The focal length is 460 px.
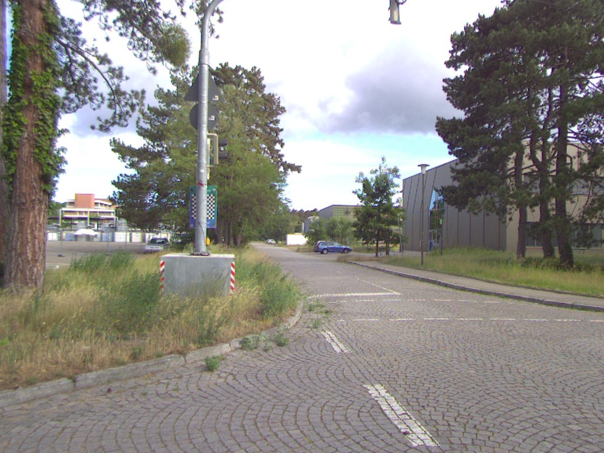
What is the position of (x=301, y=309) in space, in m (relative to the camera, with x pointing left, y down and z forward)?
(0.02, 1.73, 10.04)

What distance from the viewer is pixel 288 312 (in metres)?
8.78

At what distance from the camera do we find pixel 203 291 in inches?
332

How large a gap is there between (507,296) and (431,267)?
29.5 feet

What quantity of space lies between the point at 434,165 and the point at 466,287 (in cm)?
4235

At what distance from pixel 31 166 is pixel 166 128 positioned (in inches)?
1502

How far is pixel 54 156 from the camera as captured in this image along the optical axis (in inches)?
348

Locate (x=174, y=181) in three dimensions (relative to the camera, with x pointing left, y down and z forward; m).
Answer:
(12.07, -4.11, 43.96)

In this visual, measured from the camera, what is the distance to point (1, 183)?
9.30 m

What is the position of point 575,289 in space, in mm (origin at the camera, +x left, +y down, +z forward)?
(-8343, 1830, 14223)

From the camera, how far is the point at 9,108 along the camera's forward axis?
27.3ft

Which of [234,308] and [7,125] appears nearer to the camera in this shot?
[234,308]

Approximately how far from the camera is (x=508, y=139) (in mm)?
24159

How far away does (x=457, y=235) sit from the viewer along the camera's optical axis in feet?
163

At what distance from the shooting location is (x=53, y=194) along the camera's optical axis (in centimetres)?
897

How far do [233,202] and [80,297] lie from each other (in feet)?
111

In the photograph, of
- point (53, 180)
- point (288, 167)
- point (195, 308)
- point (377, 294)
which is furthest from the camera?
point (288, 167)

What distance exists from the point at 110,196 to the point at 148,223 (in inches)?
174

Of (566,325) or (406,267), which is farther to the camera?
(406,267)

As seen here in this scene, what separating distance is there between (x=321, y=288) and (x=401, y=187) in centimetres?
2411

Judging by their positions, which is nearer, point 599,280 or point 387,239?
point 599,280

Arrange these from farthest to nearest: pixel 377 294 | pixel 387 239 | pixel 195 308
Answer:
pixel 387 239
pixel 377 294
pixel 195 308

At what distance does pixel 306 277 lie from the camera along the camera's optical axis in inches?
721
